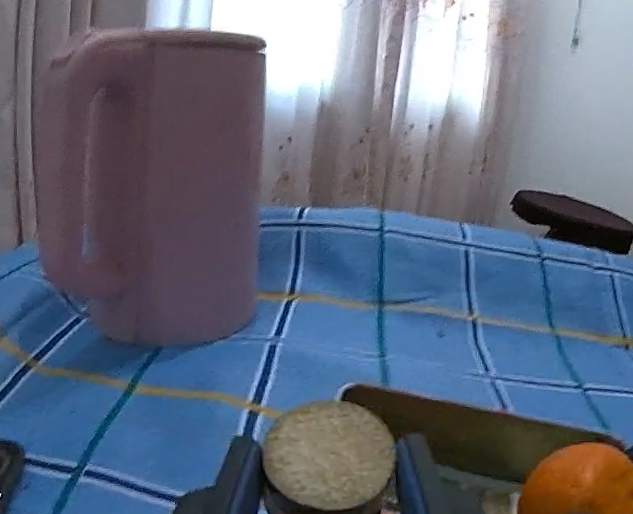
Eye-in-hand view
What's the z-distance of pixel 452,141 from the camera? Don't use digits. Seven feet.
Tell me the depth offset from pixel 153,38 to pixel 316,57. Don't use digits. Three feet.
whats closer to the camera pixel 194,459 or pixel 559,34 Pixel 194,459.
What distance is pixel 310,99 from the camera at? Don't use digits. Four feet.
distance pixel 310,99 and pixel 452,141
Don't use digits. Three feet.
